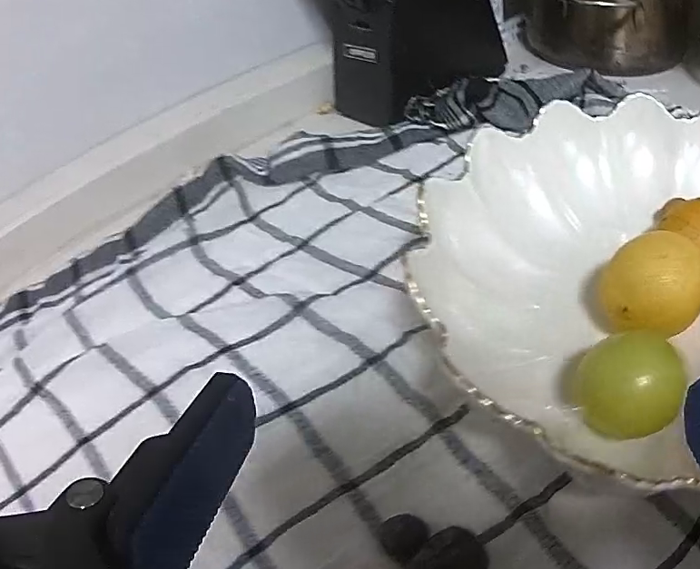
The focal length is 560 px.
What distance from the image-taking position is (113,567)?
0.068 metres

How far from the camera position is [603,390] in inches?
8.27

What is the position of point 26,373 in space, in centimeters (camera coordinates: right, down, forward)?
(-22.7, 6.6, 33.8)

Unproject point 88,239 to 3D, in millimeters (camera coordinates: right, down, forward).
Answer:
(-226, -32, 441)

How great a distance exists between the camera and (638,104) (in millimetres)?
327

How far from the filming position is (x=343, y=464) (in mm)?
261

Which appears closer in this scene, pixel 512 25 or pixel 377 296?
pixel 377 296

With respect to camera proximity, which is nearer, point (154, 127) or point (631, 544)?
point (631, 544)

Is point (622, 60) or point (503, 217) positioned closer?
point (503, 217)

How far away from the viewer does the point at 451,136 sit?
0.456 metres

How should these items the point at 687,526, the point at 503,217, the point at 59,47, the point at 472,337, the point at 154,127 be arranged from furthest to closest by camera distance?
the point at 154,127, the point at 59,47, the point at 503,217, the point at 472,337, the point at 687,526

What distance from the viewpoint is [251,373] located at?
1.030ft

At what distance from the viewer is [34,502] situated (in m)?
0.269

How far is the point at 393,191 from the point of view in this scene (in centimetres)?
41.7

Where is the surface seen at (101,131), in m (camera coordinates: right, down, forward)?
(-0.221, -0.124, 0.440)

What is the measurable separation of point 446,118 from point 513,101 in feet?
0.218

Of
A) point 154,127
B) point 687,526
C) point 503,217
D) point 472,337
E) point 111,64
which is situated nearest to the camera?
point 687,526

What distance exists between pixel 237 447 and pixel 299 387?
7.60 inches

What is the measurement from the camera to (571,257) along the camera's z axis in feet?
1.045

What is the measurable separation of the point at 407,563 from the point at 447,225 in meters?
0.170

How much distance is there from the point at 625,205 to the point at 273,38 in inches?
14.02

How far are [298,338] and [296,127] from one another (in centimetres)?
26.7

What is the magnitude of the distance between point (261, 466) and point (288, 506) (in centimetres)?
2.7
